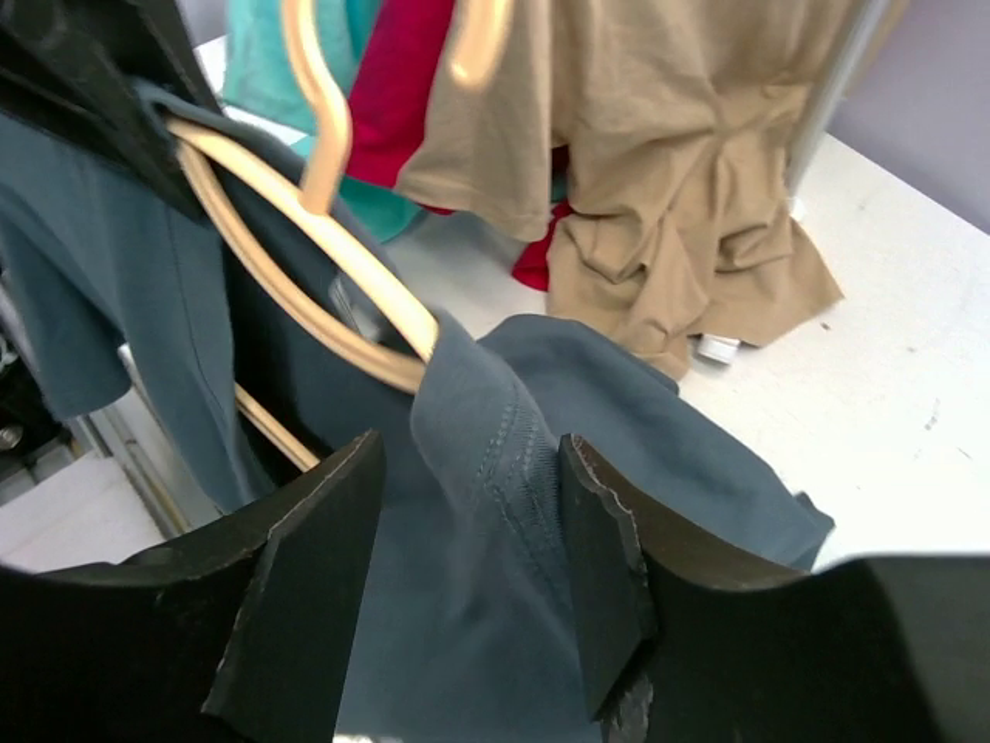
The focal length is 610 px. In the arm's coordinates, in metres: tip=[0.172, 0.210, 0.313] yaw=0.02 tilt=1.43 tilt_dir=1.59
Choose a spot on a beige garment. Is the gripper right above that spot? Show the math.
Beige garment: at (675, 99)
Going straight down, the gripper lands at: (469, 448)
Error right in the picture ≈ 0.143 m
Error up in the picture ≈ 0.363 m
Picture right, in the arm's axes = (cos(yaw), sin(yaw)) = (cos(0.02), sin(0.02)) = (1.000, 0.020)
Picture up, in the arm's axes = (-sin(yaw), cos(yaw)) = (-0.020, 1.000)
Move = error right × picture right + error up × picture up = 0.143 × (1.000, 0.020) + 0.363 × (-0.020, 1.000) = (0.136, 0.366) m
New position = tip + move = (0.172, 0.210) + (0.136, 0.366) = (0.308, 0.576) m
Distance to move = √(0.136² + 0.366²) = 0.390 m
Lined up (within 0.02 m)? 0.390 ≥ 0.02, so no
